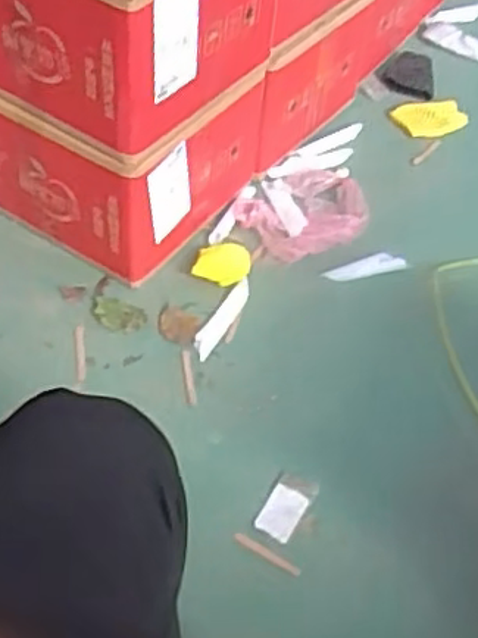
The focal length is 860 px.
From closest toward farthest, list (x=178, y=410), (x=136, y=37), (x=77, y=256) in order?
(x=136, y=37) → (x=178, y=410) → (x=77, y=256)

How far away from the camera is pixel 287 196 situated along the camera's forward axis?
1270mm

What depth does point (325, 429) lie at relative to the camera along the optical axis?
1.027m

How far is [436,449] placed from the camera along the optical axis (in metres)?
1.023

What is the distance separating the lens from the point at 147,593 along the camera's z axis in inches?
19.05

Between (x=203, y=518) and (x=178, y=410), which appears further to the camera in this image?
(x=178, y=410)

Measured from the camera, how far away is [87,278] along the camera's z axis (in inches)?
45.39

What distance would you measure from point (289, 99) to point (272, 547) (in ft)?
2.113

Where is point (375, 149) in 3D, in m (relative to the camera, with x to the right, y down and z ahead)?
(0.222, -0.276, 1.390)

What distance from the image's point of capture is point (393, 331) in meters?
1.132

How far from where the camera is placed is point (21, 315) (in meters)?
1.097

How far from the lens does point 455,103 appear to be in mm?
1463

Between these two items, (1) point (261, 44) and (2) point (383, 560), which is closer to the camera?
(2) point (383, 560)

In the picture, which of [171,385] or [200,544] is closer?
[200,544]

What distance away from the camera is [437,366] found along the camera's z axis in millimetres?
1094

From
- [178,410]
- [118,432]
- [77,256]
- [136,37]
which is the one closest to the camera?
[118,432]

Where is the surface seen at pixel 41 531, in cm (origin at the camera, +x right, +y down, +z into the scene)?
(-10.9, 11.7, 47.3)

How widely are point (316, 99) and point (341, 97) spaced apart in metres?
0.090

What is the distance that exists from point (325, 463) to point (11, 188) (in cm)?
56.2

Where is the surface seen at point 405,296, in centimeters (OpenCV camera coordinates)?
(22.8, -3.1, 117.9)

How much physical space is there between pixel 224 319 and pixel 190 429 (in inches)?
7.16

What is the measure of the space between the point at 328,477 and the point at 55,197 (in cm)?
50.3

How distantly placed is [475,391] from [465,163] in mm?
476
